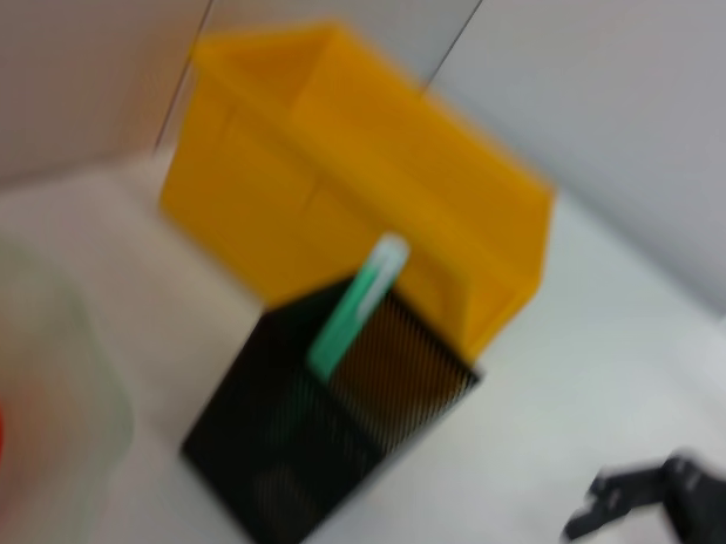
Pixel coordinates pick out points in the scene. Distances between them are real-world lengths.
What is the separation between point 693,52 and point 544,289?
0.958 ft

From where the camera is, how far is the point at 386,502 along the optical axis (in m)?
0.354

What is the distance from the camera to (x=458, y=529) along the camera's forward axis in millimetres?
364

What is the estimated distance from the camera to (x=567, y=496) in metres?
0.415

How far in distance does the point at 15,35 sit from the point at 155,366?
164 mm

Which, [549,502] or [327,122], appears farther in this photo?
[327,122]

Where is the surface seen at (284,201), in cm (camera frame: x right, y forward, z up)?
(-4.1, 37.5, 3.7)

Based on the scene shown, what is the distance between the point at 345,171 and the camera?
0.351 metres

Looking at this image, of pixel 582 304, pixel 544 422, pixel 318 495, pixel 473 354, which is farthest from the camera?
pixel 582 304

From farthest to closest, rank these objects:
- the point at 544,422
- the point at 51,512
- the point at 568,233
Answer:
the point at 568,233
the point at 544,422
the point at 51,512

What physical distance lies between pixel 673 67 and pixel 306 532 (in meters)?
0.579

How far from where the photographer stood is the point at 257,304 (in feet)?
1.322

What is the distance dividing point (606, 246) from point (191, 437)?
456 millimetres

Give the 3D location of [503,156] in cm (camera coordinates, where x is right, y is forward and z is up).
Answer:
(8.7, 44.7, 7.2)

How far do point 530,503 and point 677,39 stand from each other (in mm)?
479

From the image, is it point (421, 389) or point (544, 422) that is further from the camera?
point (544, 422)

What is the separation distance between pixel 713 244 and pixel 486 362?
39.2 cm

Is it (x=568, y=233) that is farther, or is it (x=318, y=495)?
(x=568, y=233)

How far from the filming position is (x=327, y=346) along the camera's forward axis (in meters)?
0.307

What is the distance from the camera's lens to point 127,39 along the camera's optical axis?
0.383m

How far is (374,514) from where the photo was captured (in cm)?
34.7

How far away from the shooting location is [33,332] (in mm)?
288

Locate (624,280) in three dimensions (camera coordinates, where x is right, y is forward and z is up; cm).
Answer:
(22.4, 62.0, -0.8)
